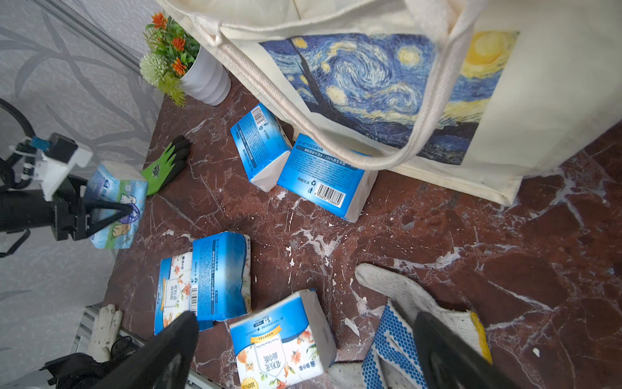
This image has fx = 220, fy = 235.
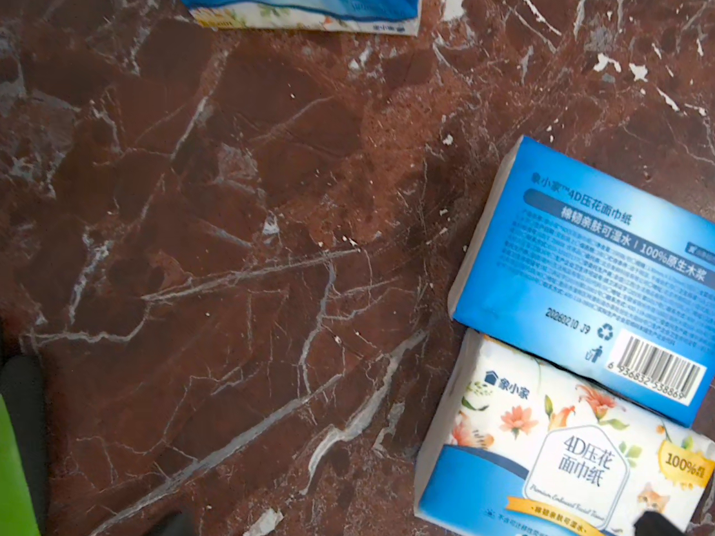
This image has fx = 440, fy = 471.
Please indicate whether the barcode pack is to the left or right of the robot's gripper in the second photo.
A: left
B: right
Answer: B
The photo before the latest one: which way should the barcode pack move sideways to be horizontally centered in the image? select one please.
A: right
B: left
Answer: A
